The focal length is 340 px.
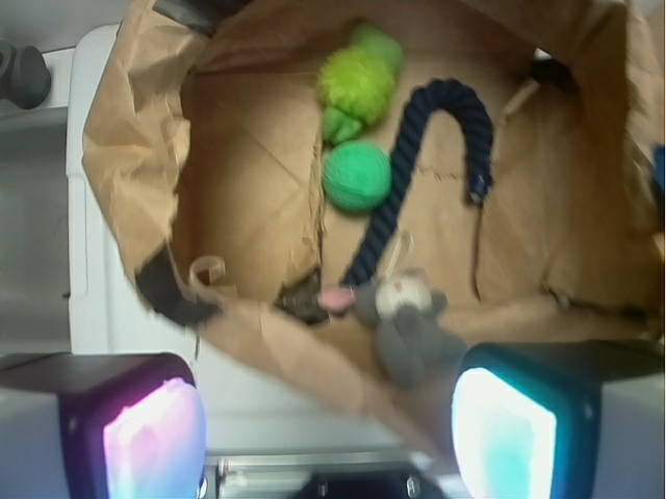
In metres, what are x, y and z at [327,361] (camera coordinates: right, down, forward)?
(0.003, 0.034, 0.108)

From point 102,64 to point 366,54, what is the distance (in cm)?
18.5

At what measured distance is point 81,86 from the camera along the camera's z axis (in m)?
0.229

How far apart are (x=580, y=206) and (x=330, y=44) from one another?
19.6cm

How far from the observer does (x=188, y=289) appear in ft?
0.323

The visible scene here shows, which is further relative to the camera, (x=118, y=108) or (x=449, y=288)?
(x=449, y=288)

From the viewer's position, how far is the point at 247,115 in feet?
0.741

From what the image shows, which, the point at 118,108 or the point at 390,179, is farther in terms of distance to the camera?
the point at 390,179

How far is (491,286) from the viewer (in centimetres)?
22.3

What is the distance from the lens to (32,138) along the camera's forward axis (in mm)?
260

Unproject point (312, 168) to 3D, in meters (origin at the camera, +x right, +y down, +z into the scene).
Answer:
(-0.002, -0.056, 0.223)

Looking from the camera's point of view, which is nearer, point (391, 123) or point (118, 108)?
point (118, 108)

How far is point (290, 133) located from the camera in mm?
226

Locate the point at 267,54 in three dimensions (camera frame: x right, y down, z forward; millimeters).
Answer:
(-32, -133, 222)

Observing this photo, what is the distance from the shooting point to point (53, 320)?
0.291 m

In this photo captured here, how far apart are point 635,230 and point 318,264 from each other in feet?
0.545

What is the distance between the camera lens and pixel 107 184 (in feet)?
0.389

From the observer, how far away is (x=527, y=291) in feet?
0.732

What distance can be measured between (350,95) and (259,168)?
2.89 inches

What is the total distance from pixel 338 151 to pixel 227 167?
78 millimetres

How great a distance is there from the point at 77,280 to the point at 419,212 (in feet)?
0.768
